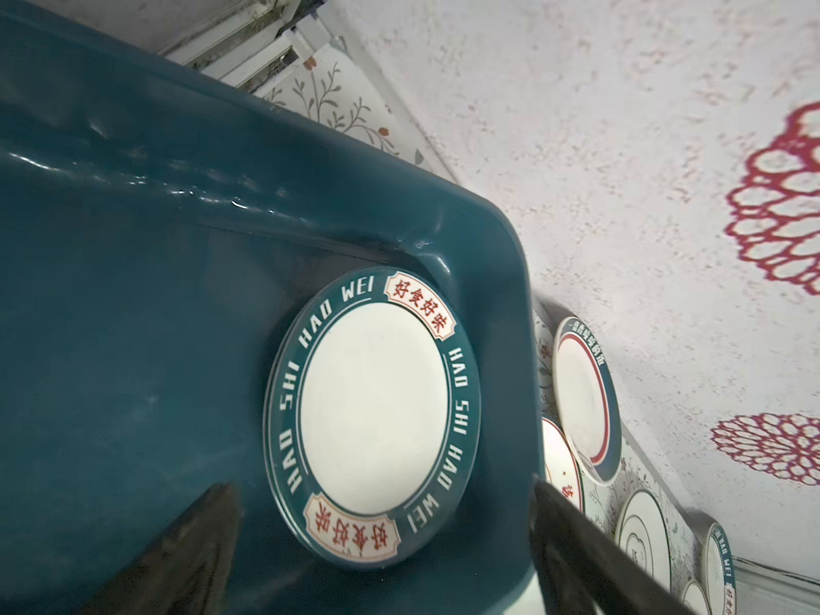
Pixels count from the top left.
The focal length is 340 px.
How far does the hand have to reach forward to get level with the teal-rimmed plate at <377, 404>?
Answer:
Estimated 12.3 centimeters.
Within 4 centimeters, is the end effector aimed at the teal-rimmed plate at <377, 404>?
Answer:
No
